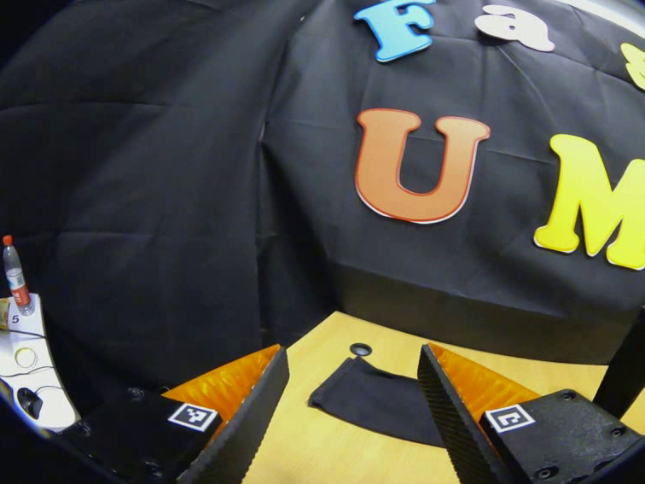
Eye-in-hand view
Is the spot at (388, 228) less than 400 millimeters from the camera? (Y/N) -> N
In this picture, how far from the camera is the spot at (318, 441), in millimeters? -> 307
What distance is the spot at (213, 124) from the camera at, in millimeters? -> 611
